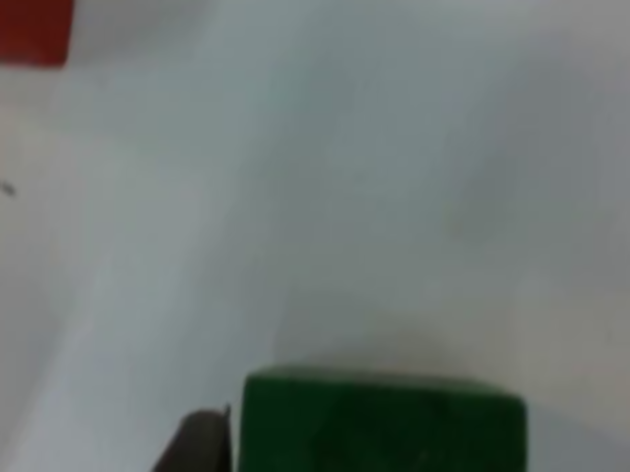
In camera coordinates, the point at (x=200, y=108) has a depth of 21.0 centimetres.
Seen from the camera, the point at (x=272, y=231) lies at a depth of 20.4 centimetres.
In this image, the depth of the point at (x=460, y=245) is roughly 20.2 centimetres.
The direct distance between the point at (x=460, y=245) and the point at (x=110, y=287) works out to 8.6 centimetres.
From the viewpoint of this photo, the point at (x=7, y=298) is 20.3 centimetres away.
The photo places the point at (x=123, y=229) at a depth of 20.5 centimetres.
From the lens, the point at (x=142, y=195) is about 20.7 centimetres away.
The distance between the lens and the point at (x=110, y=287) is 20.3 centimetres.
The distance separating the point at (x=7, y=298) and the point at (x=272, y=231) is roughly 6.8 centimetres.
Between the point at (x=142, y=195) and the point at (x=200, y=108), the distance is 2.7 centimetres.
